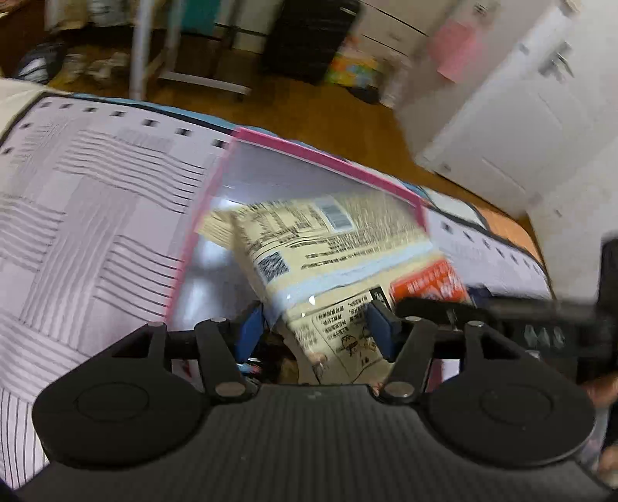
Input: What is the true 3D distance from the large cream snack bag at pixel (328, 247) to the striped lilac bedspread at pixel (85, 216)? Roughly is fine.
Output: Around 260 mm.
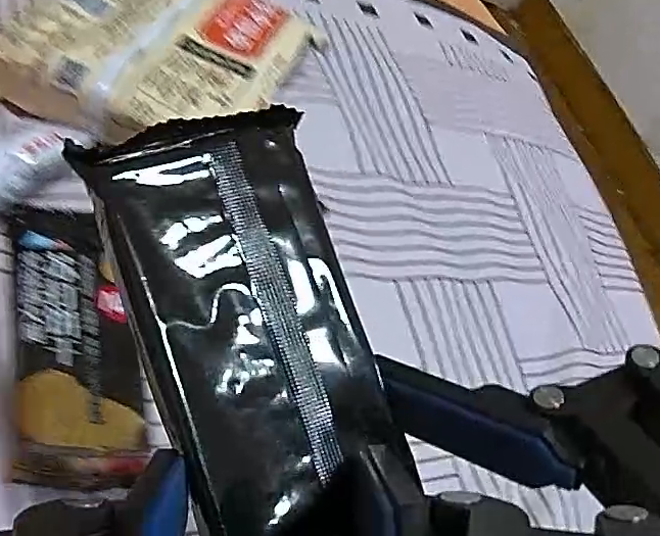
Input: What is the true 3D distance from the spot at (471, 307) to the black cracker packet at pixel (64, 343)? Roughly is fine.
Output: Around 244 mm.
